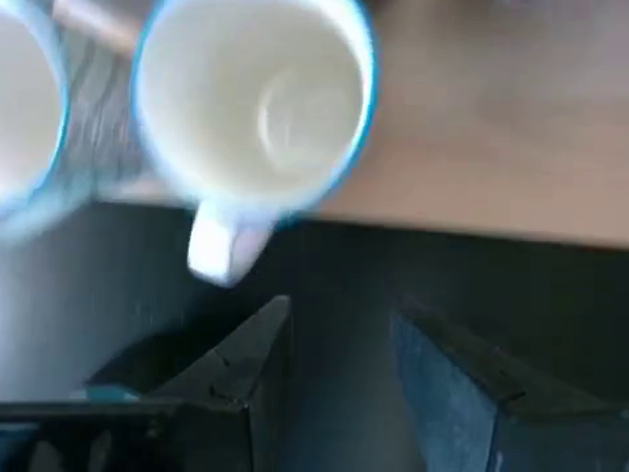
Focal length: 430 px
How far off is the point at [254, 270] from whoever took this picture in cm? 25.6
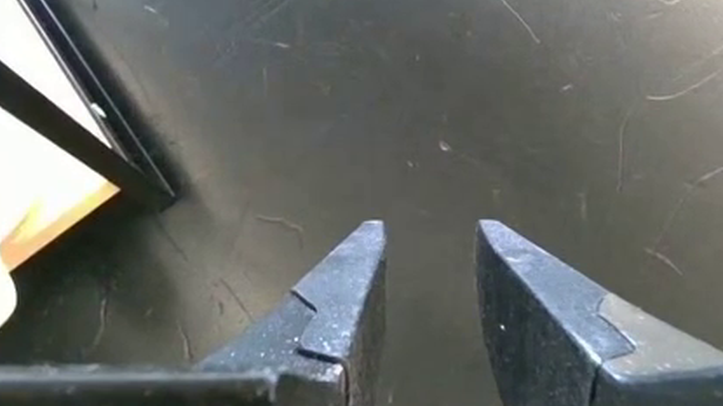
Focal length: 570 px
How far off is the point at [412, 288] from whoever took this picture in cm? 25.3
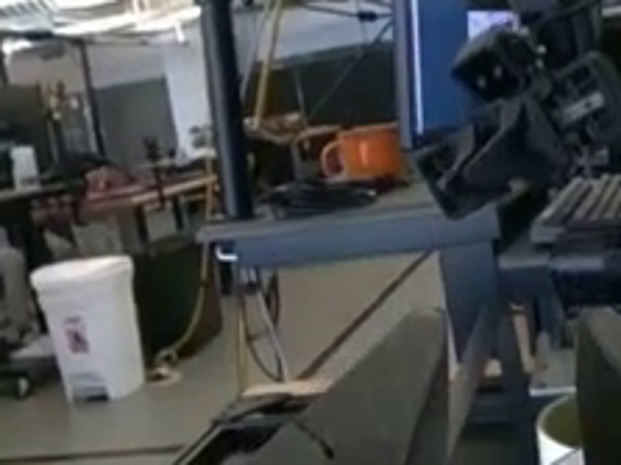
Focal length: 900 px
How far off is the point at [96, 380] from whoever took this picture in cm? 403.2
